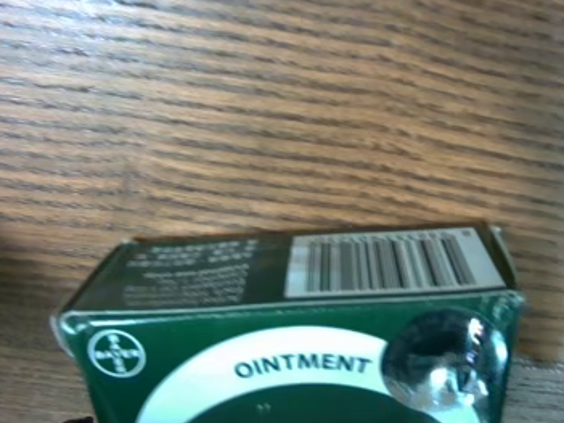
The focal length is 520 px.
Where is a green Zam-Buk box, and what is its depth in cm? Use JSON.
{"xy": [293, 356], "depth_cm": 7.4}
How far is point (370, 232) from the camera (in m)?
0.094
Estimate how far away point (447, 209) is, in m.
0.093
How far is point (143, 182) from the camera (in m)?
0.091
